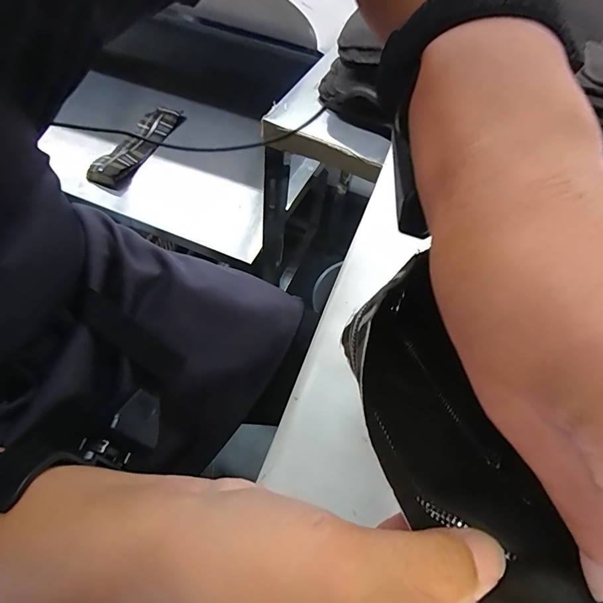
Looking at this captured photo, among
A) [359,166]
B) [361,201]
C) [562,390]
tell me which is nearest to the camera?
[562,390]

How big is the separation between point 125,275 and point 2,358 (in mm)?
137

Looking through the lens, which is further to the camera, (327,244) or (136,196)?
(327,244)

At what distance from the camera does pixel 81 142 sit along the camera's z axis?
882 mm

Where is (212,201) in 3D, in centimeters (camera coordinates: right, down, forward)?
(-20.0, -22.5, 87.9)

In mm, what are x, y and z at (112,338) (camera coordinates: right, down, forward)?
(-193, 38, 401)

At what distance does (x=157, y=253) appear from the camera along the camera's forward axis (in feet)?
1.547

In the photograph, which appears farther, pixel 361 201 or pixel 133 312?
pixel 361 201

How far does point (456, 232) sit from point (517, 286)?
0.094ft

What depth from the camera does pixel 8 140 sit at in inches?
12.28

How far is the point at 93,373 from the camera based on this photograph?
392 mm

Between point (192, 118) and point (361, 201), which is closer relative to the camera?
point (192, 118)

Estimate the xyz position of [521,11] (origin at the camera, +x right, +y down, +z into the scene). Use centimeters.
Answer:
(7.5, -10.0, 13.5)

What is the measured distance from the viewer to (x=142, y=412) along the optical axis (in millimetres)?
228

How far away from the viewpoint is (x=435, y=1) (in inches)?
5.67

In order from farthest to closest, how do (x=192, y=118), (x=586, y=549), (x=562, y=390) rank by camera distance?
(x=192, y=118)
(x=586, y=549)
(x=562, y=390)

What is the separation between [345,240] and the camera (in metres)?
1.283

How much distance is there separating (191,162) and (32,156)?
20.78 inches

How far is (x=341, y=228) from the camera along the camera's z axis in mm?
1274

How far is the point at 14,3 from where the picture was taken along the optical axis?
0.216 meters

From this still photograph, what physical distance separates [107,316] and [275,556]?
0.346 metres

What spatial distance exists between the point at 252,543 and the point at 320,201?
1.103 m

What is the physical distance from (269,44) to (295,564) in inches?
73.22
